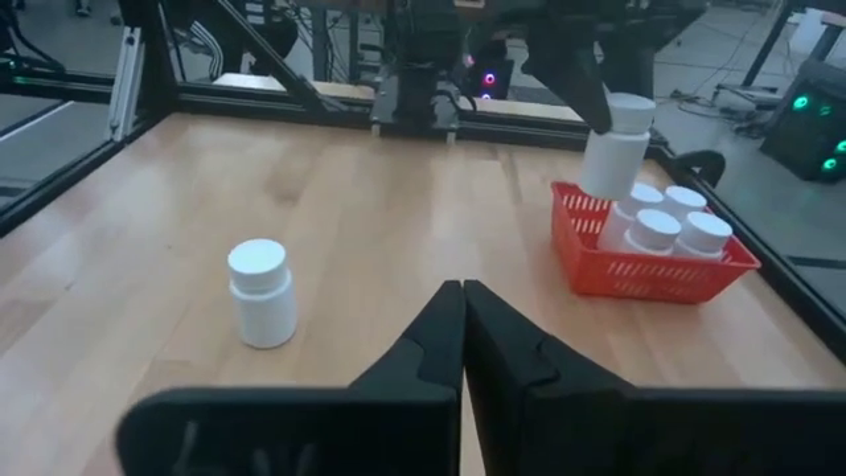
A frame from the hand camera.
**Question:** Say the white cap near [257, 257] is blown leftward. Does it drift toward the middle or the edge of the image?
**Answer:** the edge

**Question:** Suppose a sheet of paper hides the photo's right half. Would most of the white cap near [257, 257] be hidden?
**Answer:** no

